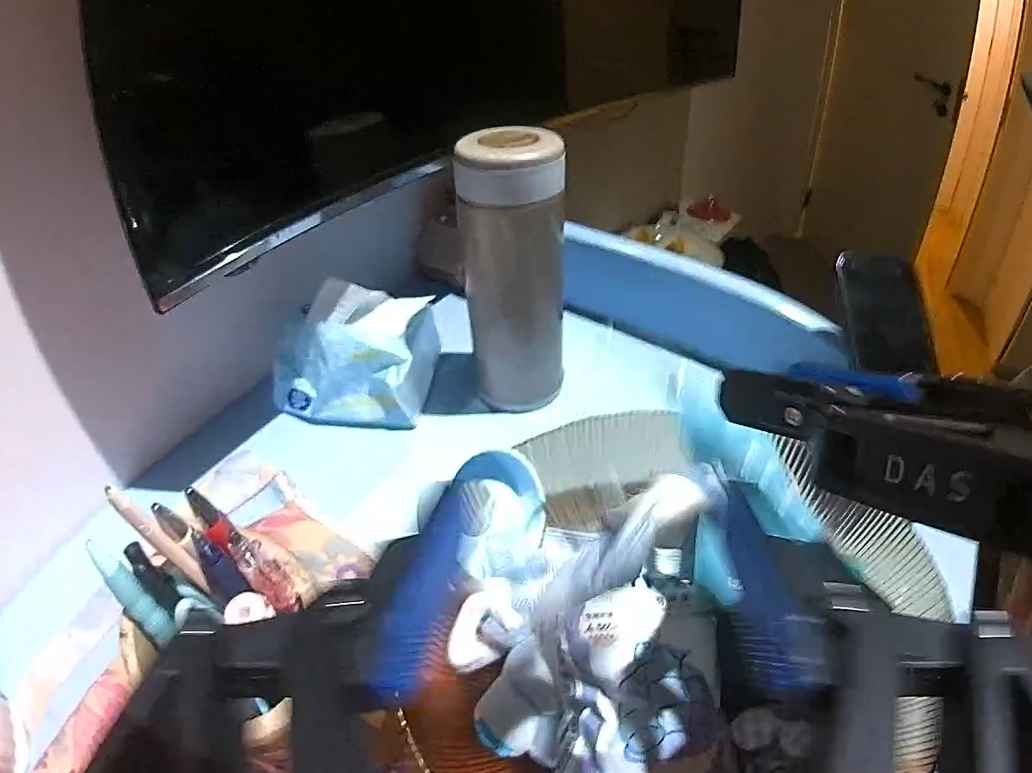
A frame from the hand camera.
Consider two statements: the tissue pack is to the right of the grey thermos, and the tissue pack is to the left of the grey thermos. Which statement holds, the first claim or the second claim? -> the second claim
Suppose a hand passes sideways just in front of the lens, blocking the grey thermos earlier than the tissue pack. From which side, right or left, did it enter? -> right
